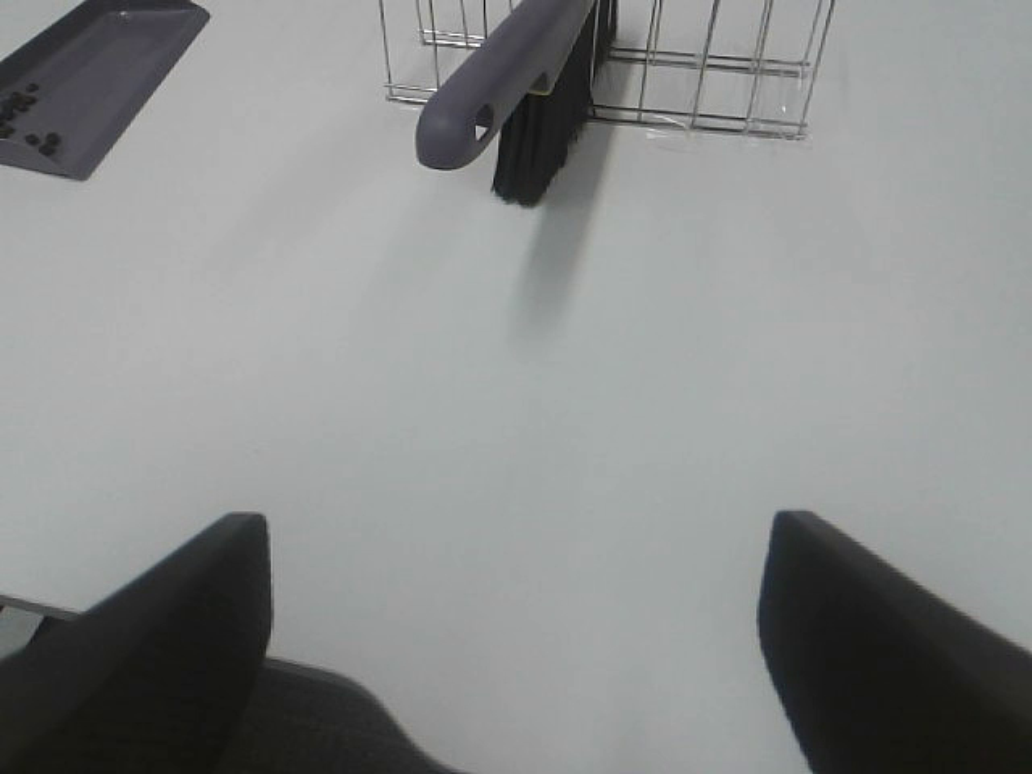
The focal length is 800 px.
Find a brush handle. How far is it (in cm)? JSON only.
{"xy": [521, 57], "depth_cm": 40.0}
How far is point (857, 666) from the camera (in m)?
0.093
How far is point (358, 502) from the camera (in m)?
0.386
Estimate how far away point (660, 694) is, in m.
0.330
